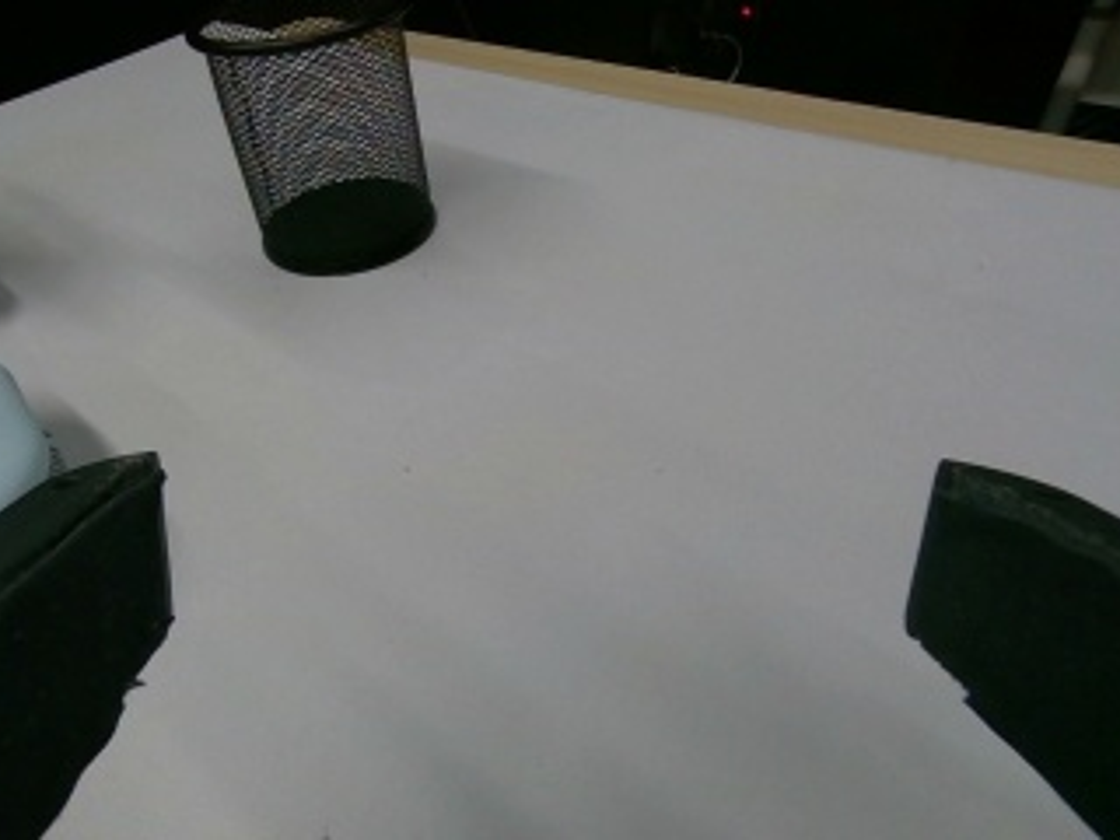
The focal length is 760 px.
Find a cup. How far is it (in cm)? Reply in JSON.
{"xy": [309, 64], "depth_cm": 27.8}
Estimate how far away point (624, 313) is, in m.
0.290
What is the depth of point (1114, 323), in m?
0.251
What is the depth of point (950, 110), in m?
1.307
